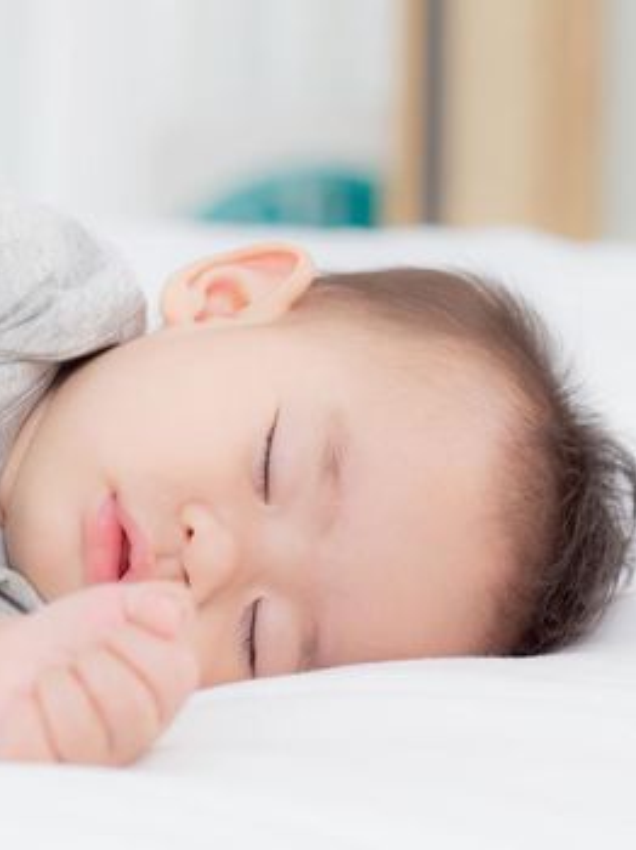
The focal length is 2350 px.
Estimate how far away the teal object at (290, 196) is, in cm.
372.3
